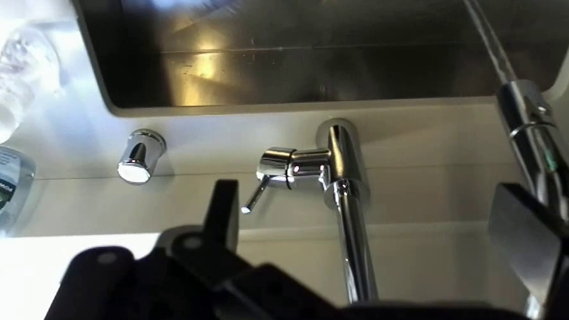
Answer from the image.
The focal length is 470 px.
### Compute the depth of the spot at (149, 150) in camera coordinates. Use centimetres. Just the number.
57.4

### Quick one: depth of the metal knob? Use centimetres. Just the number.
56.1

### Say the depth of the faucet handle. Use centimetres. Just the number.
53.5

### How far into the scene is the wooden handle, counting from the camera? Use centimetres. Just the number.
not in this picture

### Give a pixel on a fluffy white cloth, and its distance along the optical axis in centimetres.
fluffy white cloth not found

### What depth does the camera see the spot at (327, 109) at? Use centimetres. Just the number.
58.4

